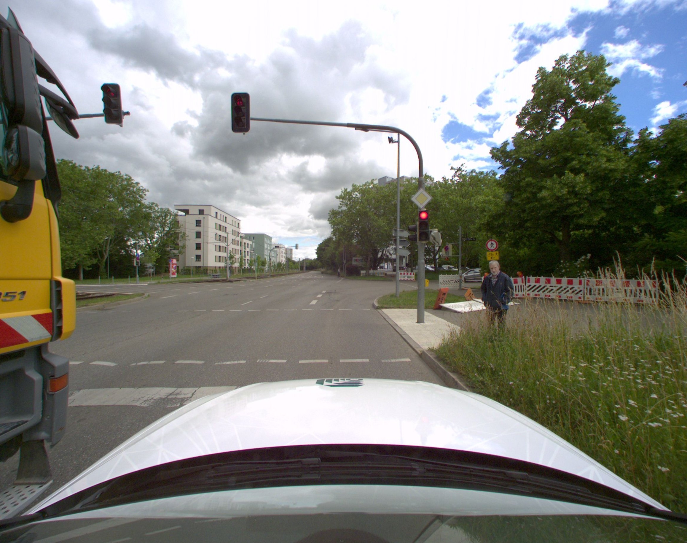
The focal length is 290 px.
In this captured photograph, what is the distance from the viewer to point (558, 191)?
12343mm

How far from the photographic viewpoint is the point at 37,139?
1.31 metres

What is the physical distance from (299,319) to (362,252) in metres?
43.9

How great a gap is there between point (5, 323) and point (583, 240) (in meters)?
20.3

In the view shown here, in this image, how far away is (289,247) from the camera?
5269 cm

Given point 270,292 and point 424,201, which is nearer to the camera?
point 424,201

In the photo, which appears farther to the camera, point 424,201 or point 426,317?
point 426,317

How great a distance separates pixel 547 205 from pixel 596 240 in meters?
4.00

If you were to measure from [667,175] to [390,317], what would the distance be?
1228 cm

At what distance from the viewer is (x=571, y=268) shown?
14140 mm

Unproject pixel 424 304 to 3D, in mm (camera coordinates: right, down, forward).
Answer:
(3131, 1284, 11400)

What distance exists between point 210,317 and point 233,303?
381 cm

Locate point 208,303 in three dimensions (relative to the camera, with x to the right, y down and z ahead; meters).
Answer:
(-6.52, 1.51, 13.66)

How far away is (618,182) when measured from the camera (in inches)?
514

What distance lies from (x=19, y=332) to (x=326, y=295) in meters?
14.8

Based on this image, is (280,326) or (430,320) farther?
(430,320)

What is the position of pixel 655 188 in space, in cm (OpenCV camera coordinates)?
(1204, -317, 1147)

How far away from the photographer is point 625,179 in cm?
1289

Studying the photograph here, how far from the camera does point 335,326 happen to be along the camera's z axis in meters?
7.78

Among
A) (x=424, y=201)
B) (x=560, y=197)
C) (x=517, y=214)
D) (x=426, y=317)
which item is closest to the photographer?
(x=424, y=201)

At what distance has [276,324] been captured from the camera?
811cm

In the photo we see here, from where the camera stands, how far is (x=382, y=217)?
4527cm

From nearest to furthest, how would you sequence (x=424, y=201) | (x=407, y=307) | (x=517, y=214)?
(x=424, y=201) → (x=407, y=307) → (x=517, y=214)
